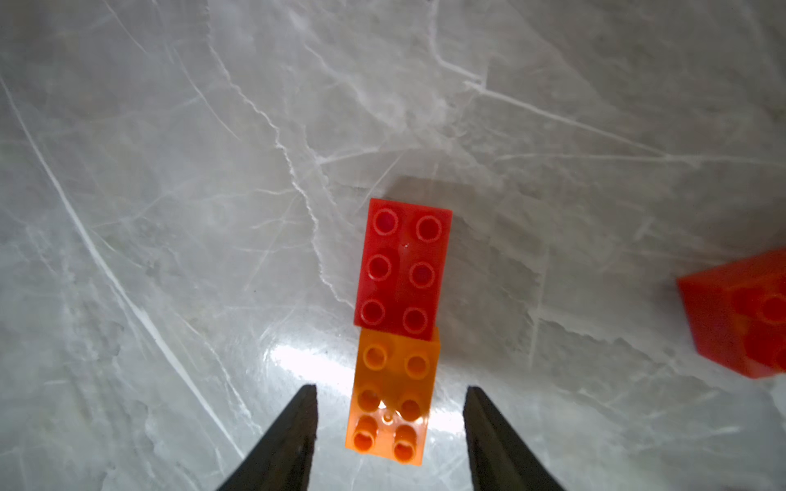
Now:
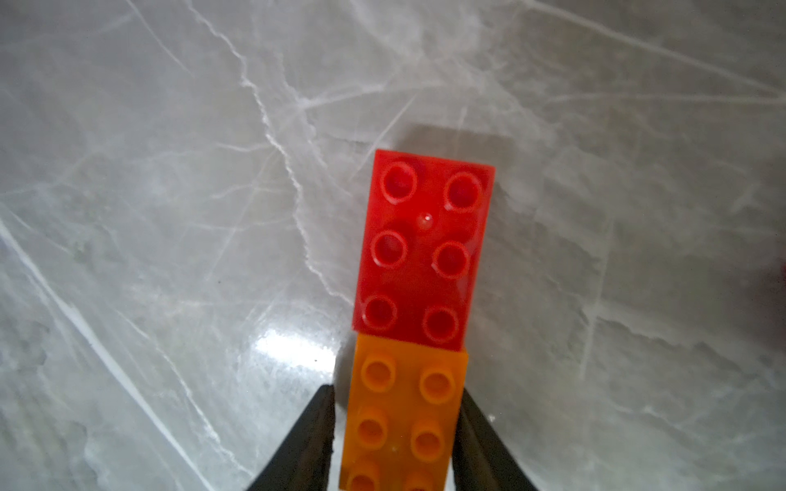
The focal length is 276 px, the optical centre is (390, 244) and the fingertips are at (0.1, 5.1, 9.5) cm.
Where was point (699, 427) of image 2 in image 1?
[622, 405]
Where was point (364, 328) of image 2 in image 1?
[362, 323]
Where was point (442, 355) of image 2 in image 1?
[419, 343]
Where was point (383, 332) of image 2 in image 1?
[375, 326]
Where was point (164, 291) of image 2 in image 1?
[212, 298]
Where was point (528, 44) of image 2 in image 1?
[481, 119]
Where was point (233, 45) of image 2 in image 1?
[270, 119]
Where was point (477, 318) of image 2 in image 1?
[449, 319]
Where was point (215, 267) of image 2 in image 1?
[252, 280]
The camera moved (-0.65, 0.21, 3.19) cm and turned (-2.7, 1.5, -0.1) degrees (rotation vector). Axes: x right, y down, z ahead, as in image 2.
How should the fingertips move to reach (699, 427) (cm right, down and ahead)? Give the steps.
Match in image 1: (622, 405)
Lens distortion: small
Without the rotation = (622, 405) rotated by (2.7, -1.5, 0.1) degrees = (604, 385)
Parallax in x = 604 − 699 = -95 px
Pixels from centre = 604 − 390 = 214 px
Depth = (focal length × move right − pixels from centre × move ahead) / parallax = (276 × (-0.65) − 214 × 3.19) / (-95) = (-179.4 − 682.66) / (-95) = -862.06 / (-95) = 9.1 cm
Right of the camera ≈ 10.2 cm
Down from the camera ≈ 5.6 cm
From the fingertips = (right, down, depth) − fingertips = (10.2, 5.6, 9.1) − (0.1, 5.1, 9.5) = (10.1, 0.5, -0.4) cm
Between the fingers? no
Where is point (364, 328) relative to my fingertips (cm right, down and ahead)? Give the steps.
Match in image 1: (362, 323)
Lens distortion: small
Without the rotation = (362, 323) rotated by (2.7, -1.5, 0.1) degrees = (355, 309)
Parallax in y = 309 − 328 = -19 px
Pixels from centre = 309 − 244 = 65 px
Depth = (focal length × move down − pixels from centre × move ahead) / parallax = (276 × 0.21 − 65 × 3.19) / (-19) = (57.96 − 207.35) / (-19) = -149.39 / (-19) = 7.9 cm
Right of the camera ≈ -0.7 cm
Down from the camera ≈ 2.2 cm
From the fingertips = (right, down, depth) − fingertips = (-0.7, 2.2, 7.9) − (0.1, 5.1, 9.5) = (-0.8, -2.9, -1.6) cm
Between the fingers? no
